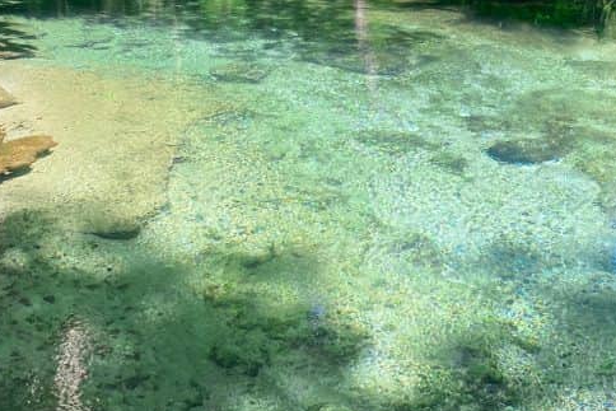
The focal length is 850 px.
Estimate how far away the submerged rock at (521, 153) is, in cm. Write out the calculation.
Opposite edges: (486, 151), (558, 157)
True size ≈ 38.5 cm
Size in the image = √((558 − 486)² + (157 − 151)²) = 72 px
Depth = focal length × true size / size in the image = 850 × 38.5 / 72 = 454.5 cm
